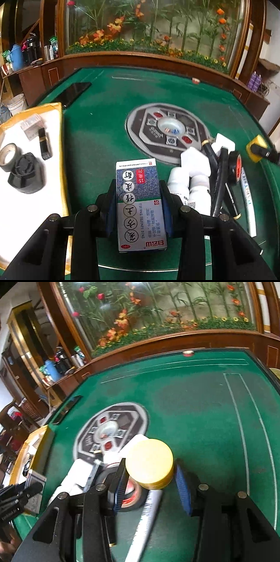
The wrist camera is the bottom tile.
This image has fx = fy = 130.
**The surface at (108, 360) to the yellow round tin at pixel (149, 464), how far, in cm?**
Estimated: 141.9 cm.

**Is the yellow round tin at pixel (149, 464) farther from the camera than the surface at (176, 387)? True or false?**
false

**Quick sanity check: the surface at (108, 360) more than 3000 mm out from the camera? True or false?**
false

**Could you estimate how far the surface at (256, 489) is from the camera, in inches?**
The surface at (256, 489) sits about 3.9 in away.

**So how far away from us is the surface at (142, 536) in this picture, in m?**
Depth: 0.108 m.

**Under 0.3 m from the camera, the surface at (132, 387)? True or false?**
false

